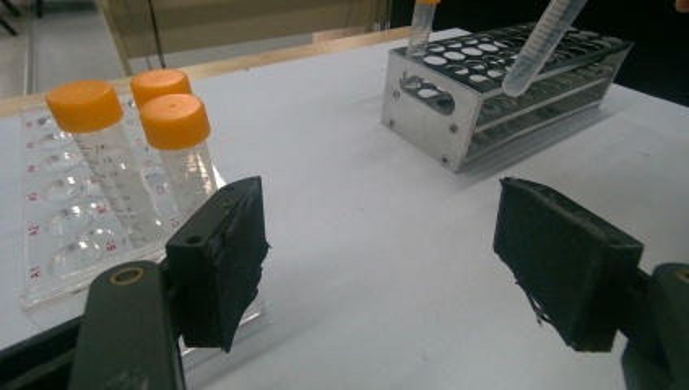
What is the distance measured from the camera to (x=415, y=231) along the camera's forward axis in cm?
24.8

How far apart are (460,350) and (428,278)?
0.046m

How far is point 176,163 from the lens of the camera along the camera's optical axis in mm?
123

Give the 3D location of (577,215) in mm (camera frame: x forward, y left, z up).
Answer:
(75, -50, -4)

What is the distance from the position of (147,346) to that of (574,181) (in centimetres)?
33.9

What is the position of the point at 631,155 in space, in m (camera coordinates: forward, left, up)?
(0.334, -0.274, 0.038)

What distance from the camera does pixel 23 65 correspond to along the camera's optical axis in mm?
2083

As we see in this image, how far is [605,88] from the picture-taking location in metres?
0.384

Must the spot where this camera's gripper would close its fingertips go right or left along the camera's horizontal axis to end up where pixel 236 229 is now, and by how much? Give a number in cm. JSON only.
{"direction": "left", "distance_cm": 3.4}

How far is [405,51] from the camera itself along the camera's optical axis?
1.025ft

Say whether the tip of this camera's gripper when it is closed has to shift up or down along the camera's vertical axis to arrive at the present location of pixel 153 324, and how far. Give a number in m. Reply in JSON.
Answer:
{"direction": "down", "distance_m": 0.018}

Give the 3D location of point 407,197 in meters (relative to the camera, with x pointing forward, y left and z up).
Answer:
(0.274, -0.049, -0.002)

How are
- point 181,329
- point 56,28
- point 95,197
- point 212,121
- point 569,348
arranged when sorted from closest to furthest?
point 181,329 → point 95,197 → point 569,348 → point 212,121 → point 56,28

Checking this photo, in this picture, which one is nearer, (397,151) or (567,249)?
(567,249)

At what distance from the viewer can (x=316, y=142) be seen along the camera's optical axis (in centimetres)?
32.7

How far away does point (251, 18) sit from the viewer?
150.1 centimetres

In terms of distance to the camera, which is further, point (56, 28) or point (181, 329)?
point (56, 28)

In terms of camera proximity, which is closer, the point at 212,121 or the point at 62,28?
the point at 212,121

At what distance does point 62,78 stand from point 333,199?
94.65 inches

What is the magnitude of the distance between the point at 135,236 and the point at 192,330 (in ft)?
0.276

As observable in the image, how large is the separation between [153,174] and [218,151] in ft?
0.456

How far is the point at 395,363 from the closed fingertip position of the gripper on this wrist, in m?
0.107

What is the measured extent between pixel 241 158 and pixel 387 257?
0.509ft

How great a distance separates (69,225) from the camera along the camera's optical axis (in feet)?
0.473

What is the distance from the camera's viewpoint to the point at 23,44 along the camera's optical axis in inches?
92.20

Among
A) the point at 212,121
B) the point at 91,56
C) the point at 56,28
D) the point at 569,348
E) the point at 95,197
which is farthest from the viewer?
the point at 56,28

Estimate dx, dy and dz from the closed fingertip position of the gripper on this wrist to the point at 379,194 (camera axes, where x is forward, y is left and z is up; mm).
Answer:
(164, -18, 3)
